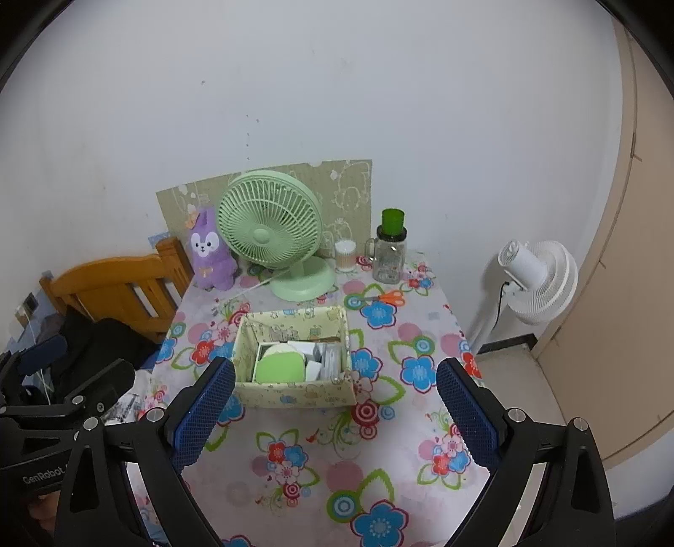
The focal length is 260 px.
Prompt: How far back from the lens is the cotton-swab tub at (346, 254) (centimeters)? Format: JSON
Response: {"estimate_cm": 67.1}

Prompt: How far does the purple plush rabbit at (209, 252) lie from the point of view of this shot (centimeters)? Format: JSON
Response: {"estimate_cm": 61.8}

Prompt: How much further from the lens than the floral tablecloth at (379, 458) is the spot at (420, 328) (centimeters)? Format: JSON
Response: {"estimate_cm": 19.9}

Prompt: Camera-to-round green disc at (279, 367) range (centimeters)? Format: JSON
Response: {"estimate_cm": 42.9}

Prompt: Camera distance of the green lid at (393, 222) (centimeters)? Format: JSON
Response: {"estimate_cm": 55.8}

Prompt: Find how much deeper the green desk fan at (271, 229) is than the pale patterned storage box at (291, 396) in this image. [centimeters] Format: JSON
Response: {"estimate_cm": 7.3}

Prompt: Is the spot at (129, 290) or is the spot at (259, 162) the farther one from the camera? Format: JSON
Response: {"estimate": "spot at (129, 290)"}

